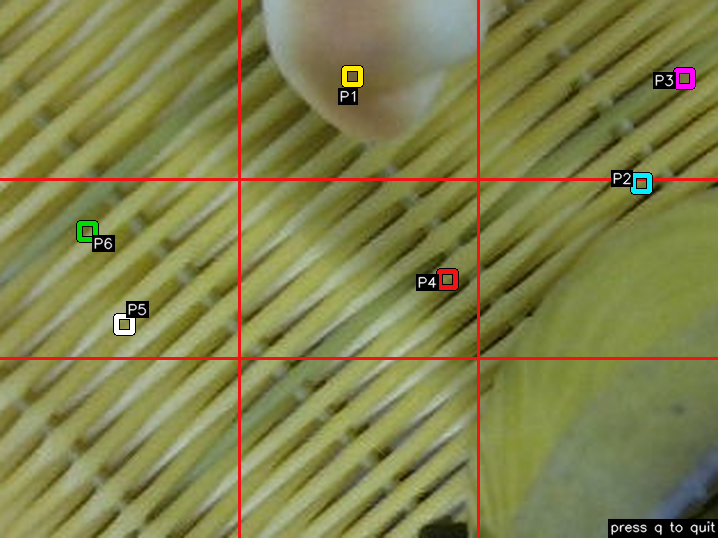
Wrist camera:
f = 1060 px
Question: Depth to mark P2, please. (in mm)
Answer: 169 mm

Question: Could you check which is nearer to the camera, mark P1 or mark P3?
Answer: Mark P1

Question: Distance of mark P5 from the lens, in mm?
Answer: 171 mm

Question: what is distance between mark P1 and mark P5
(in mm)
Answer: 59 mm

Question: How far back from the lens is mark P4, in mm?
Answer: 171 mm

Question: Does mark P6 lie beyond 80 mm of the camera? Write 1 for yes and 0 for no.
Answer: 1

